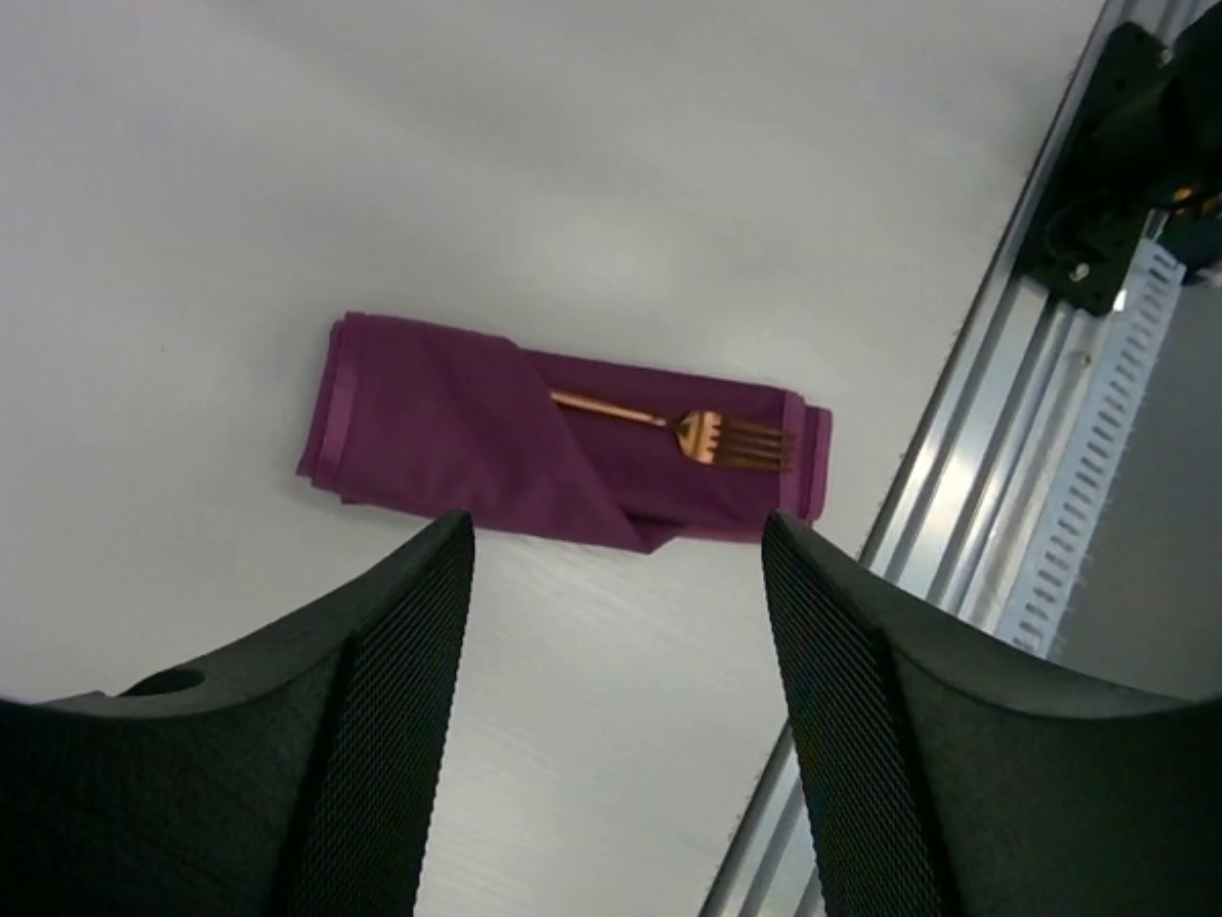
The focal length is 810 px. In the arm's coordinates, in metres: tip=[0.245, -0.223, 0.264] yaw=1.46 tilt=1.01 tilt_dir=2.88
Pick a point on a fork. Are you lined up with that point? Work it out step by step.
Fork: pixel (682, 430)
Going straight down, the gripper lands at: (499, 527)
Gap right in the picture ~ 0.091 m
Gap up in the picture ~ 0.048 m
Picture right, in the arm's axes = (cos(yaw), sin(yaw)) = (cos(1.46), sin(1.46)) = (0.111, 0.994)
Picture up, in the arm's axes = (-sin(yaw), cos(yaw)) = (-0.994, 0.111)
Move = gap right * picture right + gap up * picture up = 0.091 * (0.111, 0.994) + 0.048 * (-0.994, 0.111) = (-0.038, 0.096) m
Goal = tip + move = (0.245, -0.223) + (-0.038, 0.096) = (0.207, -0.127) m
Length of the move = sqrt((-0.038)**2 + 0.096**2) = 0.103 m
Lined up (within 0.02 m)? 0.103 >= 0.02, so no
